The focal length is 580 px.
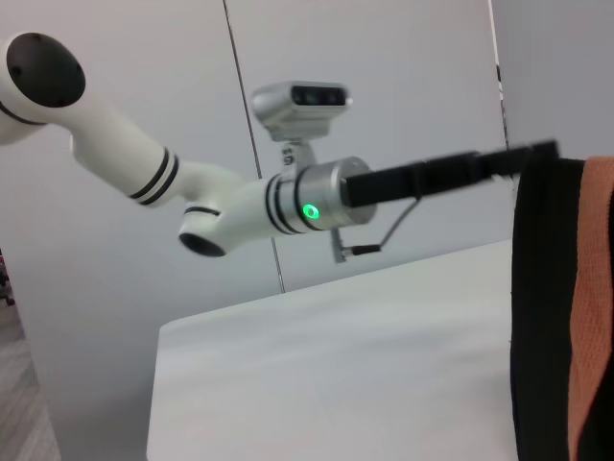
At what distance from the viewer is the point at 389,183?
0.460 m

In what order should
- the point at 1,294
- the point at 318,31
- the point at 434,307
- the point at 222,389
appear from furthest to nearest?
the point at 1,294 → the point at 318,31 → the point at 434,307 → the point at 222,389

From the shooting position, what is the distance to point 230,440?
19.64 inches

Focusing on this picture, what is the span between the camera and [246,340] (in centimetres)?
73.3

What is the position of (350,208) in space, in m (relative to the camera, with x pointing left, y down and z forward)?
(-0.031, -0.019, 0.480)

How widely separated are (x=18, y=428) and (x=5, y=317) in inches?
74.62

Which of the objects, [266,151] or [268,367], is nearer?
[268,367]

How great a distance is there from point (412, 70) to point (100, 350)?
642 mm

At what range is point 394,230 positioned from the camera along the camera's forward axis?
37.14 inches

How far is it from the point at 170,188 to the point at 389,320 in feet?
1.049

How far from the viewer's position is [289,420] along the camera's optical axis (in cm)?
51.6

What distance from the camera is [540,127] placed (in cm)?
85.2

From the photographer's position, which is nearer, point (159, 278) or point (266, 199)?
point (266, 199)

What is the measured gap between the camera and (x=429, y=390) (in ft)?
1.725

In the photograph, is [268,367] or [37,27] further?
[37,27]

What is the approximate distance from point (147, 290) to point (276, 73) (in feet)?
1.250

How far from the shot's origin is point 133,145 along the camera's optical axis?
1.728 ft

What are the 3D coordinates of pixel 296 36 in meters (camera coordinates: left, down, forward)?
(0.024, -0.288, 0.859)

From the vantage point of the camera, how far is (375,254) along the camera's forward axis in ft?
3.118

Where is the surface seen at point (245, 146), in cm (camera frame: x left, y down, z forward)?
(10.3, -12.9, 87.3)

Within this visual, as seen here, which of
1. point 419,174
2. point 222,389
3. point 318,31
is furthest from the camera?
point 318,31

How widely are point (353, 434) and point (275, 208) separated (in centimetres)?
20.2

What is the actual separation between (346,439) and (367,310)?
303 millimetres
